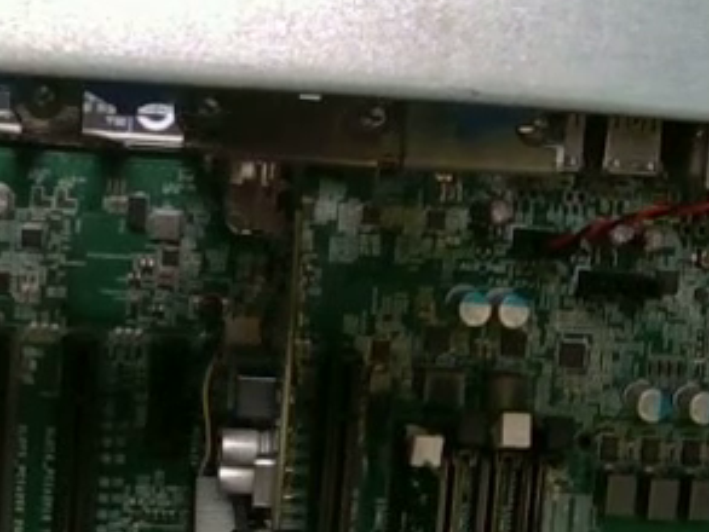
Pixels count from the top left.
Q1. Is the spot at pixel <76, 284> nearer to the point the photo was taken from than the spot at pixel <538, 129>?
A1. No.

Q2. For the spot at pixel <339, 107> and the spot at pixel <574, 155>, which is farther from the camera?
A2. The spot at pixel <574, 155>.

Q3. Give me the range from the camera to the spot at pixel <632, 455>. Say it as you would aloud.
A3. Two hundred fifty millimetres.

